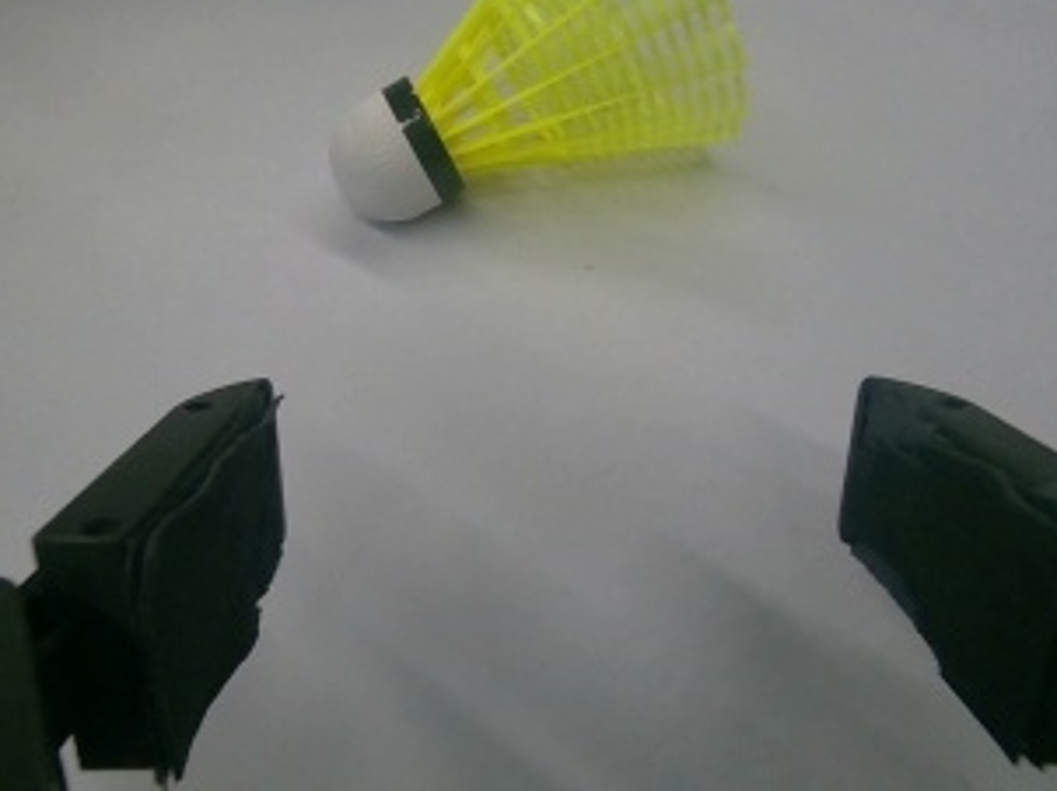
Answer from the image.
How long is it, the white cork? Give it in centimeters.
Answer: 2.4 cm
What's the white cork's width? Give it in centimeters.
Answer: 1.7 cm
